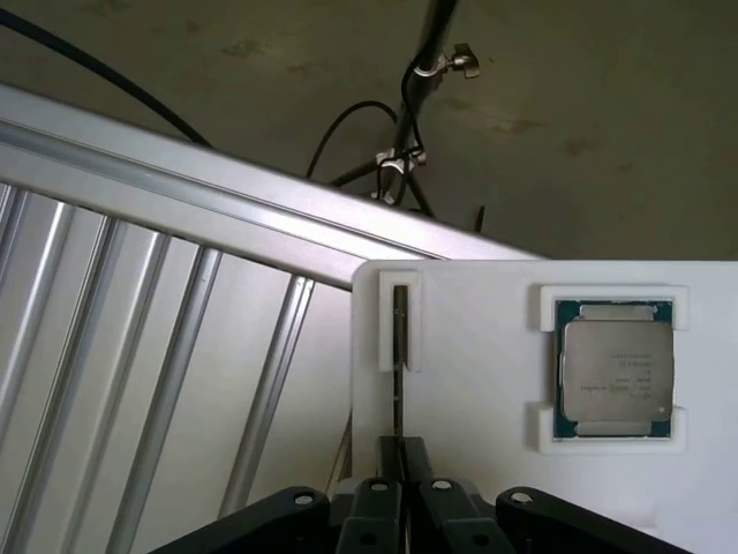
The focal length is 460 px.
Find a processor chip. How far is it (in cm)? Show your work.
Position in the image: (614, 345)
Edge pixels: (614, 435), (615, 302)
Size in the image = sqrt((615 - 614)^2 + (435 - 302)^2) = 133 px
Physical size ≈ 5.0 cm
Depth = focal length * physical size / size in the image = 460 * 5.0 / 133 = 17.3 cm
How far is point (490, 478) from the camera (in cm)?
18.1
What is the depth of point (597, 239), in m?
1.07
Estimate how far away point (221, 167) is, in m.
0.19
